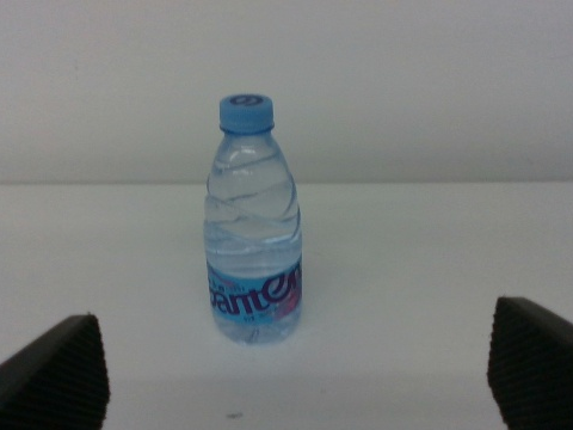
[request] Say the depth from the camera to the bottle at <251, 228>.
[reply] About 31.5 cm from the camera.
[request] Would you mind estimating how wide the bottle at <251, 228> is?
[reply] Roughly 5.8 cm.
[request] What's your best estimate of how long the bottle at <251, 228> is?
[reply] I'd guess 16.2 cm.
